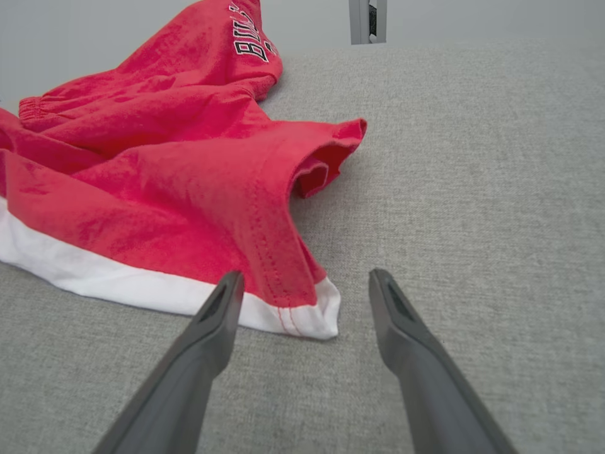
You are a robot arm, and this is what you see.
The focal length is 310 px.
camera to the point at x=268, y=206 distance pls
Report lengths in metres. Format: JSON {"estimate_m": 0.115}
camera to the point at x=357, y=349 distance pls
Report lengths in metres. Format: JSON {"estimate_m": 0.106}
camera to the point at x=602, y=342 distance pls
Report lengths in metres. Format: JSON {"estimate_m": 0.095}
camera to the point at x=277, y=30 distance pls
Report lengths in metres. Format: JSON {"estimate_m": 0.621}
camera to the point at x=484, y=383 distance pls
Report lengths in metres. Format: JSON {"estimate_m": 0.093}
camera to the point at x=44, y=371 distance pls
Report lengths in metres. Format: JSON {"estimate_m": 0.122}
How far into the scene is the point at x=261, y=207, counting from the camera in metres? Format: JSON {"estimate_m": 0.116}
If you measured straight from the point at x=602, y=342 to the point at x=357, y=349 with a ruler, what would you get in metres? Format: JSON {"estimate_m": 0.080}
